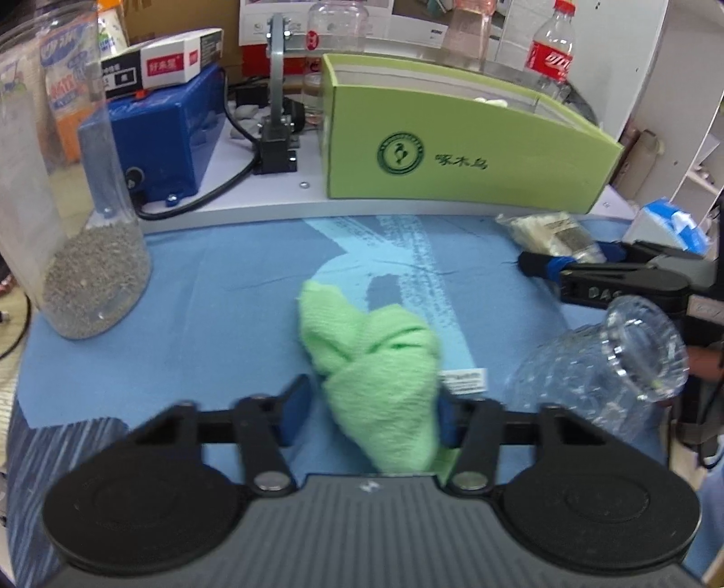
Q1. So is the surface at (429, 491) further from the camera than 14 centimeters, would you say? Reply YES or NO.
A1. NO.

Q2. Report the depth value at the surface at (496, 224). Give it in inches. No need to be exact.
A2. ~11 inches.

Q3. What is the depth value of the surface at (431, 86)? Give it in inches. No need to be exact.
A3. ~13 inches.

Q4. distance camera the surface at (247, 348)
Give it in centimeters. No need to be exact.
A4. ~17 centimeters.

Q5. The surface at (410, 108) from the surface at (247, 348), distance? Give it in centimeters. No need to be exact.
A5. ~18 centimeters.

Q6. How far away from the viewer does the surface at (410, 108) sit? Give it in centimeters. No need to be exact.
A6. ~20 centimeters.

